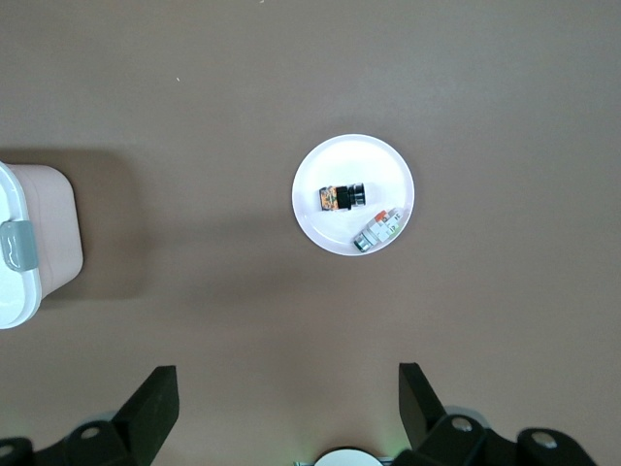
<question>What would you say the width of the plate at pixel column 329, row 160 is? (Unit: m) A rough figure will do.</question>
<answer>0.18 m</answer>
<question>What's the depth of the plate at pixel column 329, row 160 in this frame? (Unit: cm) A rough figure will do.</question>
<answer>57 cm</answer>
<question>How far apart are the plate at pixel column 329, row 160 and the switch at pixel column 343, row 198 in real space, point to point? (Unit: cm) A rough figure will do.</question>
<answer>6 cm</answer>
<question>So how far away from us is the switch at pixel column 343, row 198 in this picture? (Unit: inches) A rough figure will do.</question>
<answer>22 in</answer>
